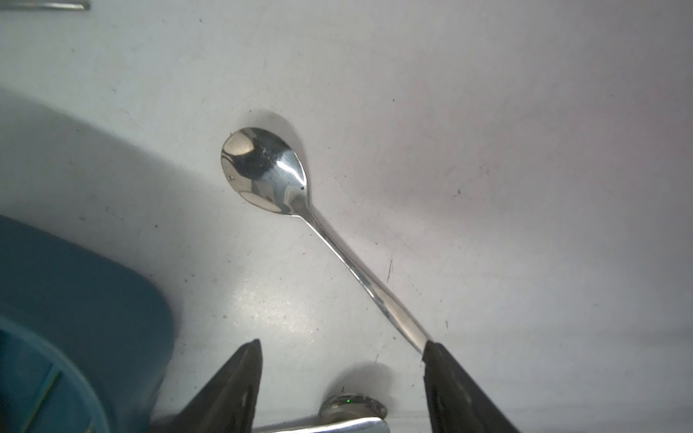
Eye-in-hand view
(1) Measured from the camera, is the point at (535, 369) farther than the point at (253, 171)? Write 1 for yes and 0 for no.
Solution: 1
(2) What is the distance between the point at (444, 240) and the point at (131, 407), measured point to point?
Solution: Somewhere around 179 mm.
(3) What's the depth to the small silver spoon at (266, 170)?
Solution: About 132 mm.
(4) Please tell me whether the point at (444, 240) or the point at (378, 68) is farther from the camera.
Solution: The farther one is the point at (444, 240).
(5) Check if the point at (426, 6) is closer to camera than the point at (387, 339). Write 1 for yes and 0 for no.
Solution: 1
